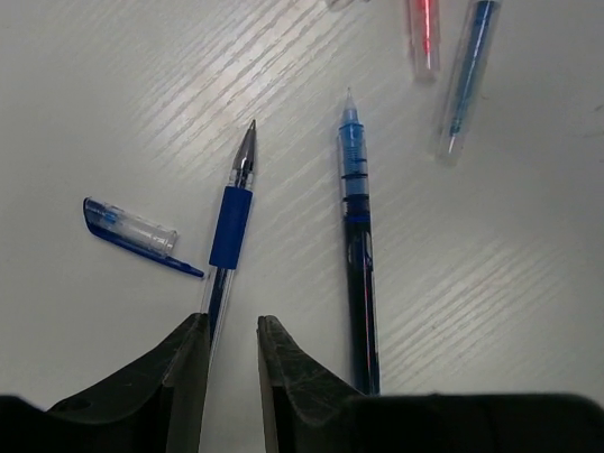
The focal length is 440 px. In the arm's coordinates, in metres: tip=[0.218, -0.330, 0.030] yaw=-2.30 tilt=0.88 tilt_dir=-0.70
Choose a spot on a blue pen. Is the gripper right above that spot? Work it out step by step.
Blue pen: at (465, 67)
Where the gripper would land: (234, 318)
Error right in the image ≈ 0.085 m
Error up in the image ≈ 0.091 m
Image right, in the arm's axes = (cos(yaw), sin(yaw)) = (cos(-2.30), sin(-2.30)) = (-0.666, -0.746)
Image up, in the arm's axes = (-sin(yaw), cos(yaw)) = (0.746, -0.666)
Move = error right × image right + error up × image up = 0.085 × (-0.666, -0.746) + 0.091 × (0.746, -0.666) = (0.011, -0.124) m
Target = tip + move = (0.218, -0.330) + (0.011, -0.124) = (0.229, -0.454) m
Distance to move = √(0.011² + (-0.124)²) = 0.124 m
Lined up (within 0.02 m)? 0.124 ≥ 0.02, so no
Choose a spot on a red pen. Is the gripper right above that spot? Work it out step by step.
Red pen: at (422, 56)
Where the gripper would land: (234, 318)
Error right in the image ≈ 0.070 m
Error up in the image ≈ 0.095 m
Image right, in the arm's axes = (cos(yaw), sin(yaw)) = (cos(-2.30), sin(-2.30)) = (-0.666, -0.746)
Image up, in the arm's axes = (-sin(yaw), cos(yaw)) = (0.746, -0.666)
Move = error right × image right + error up × image up = 0.070 × (-0.666, -0.746) + 0.095 × (0.746, -0.666) = (0.024, -0.115) m
Target = tip + move = (0.218, -0.330) + (0.024, -0.115) = (0.242, -0.445) m
Distance to move = √(0.024² + (-0.115)²) = 0.117 m
Lined up (within 0.02 m)? 0.117 ≥ 0.02, so no
